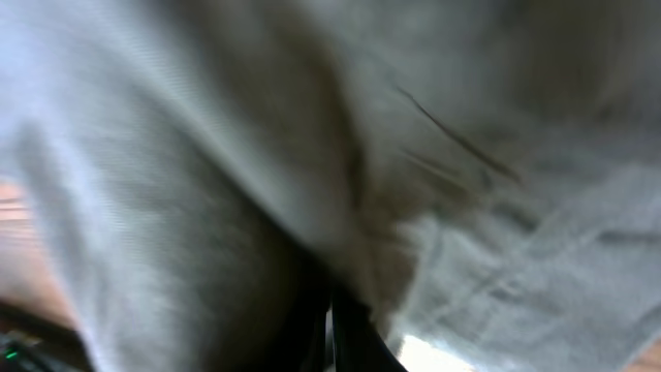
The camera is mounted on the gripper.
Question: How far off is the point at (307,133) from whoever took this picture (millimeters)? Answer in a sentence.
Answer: Seen from the camera, the point at (307,133) lies at a depth of 106 millimeters.

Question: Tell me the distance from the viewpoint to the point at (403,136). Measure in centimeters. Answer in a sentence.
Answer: The range from the camera to the point at (403,136) is 9.6 centimeters.

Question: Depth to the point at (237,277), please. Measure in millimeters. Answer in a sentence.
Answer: The distance between the lens and the point at (237,277) is 126 millimeters.

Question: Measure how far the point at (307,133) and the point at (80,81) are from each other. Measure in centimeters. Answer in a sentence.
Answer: The distance of the point at (307,133) from the point at (80,81) is about 10.2 centimeters.

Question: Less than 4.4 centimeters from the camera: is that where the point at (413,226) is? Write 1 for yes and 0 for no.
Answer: 0

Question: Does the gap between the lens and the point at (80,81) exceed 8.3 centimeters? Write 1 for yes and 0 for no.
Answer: 1

